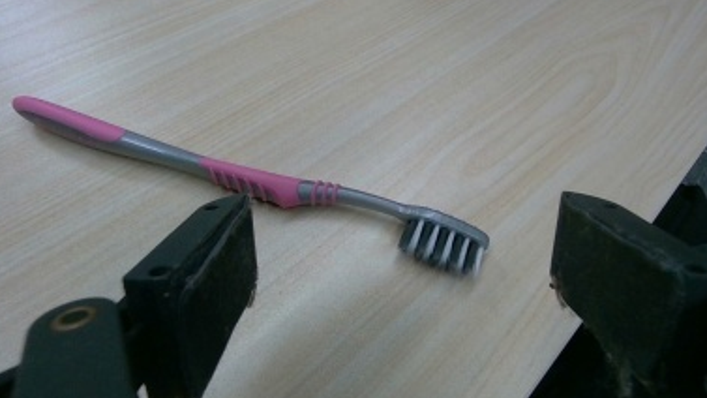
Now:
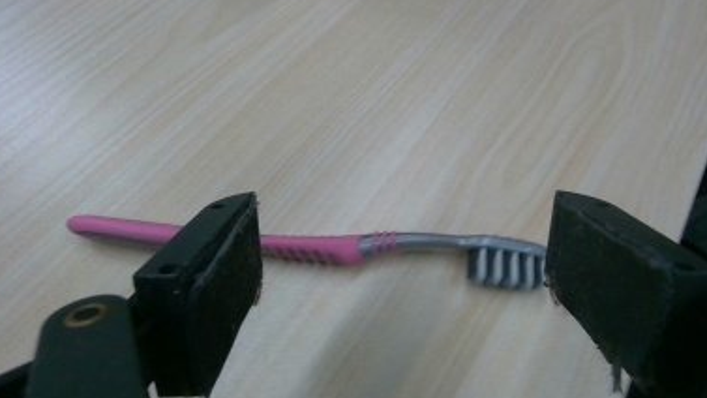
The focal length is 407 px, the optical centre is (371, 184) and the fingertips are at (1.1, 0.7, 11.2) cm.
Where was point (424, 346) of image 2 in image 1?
[337, 304]
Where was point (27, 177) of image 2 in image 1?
out of view
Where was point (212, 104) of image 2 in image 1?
[200, 33]
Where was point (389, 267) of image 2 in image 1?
[325, 219]
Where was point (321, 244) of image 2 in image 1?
[261, 179]
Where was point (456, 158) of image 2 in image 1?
[424, 136]
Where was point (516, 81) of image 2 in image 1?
[503, 82]
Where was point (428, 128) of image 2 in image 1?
[403, 103]
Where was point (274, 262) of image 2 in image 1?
[213, 190]
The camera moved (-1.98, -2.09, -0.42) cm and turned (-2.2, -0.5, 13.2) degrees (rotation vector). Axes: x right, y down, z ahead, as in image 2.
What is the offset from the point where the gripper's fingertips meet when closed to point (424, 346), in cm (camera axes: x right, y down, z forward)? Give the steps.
In image 1: (337, 304)
Lens distortion: small
Corrected for the turn = (337, 304) rotated by (2.2, 0.5, -13.2) degrees = (367, 291)
Shift in x = 367 − 424 = -57 px
Pixels from centre = 367 − 371 = -4 px
Depth = (focal length × move right − pixels from centre × move ahead) / shift = (407 × (-1.98) − (-4) × (-0.42)) / (-57) = (-805.86 − 1.68) / (-57) = -807.54 / (-57) = 14.2 cm
Right of the camera = (x − centre x) × depth / focal length = (424 − 371) × 14.2 / 407 = 1.8 cm
Down from the camera = (y − centre y) × depth / focal length = (346 − 184) × 14.2 / 407 = 5.7 cm
From the fingertips = (right, down, depth) − fingertips = (1.8, 5.7, 14.2) − (1.1, 0.7, 11.2) = (0.7, 5.0, 3.0) cm
Between the fingers? no
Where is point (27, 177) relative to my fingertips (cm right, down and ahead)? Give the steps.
In image 1: out of view, so can't triangulate
Depth by eye ≈ 17.9 cm
Right of the camera ≈ -15.3 cm
Down from the camera ≈ -0.3 cm
From the fingertips = (right, down, depth) − fingertips = (-15.3, -0.3, 17.9) − (1.1, 0.7, 11.2) = (-16.4, -1.0, 6.7) cm
Between the fingers? no
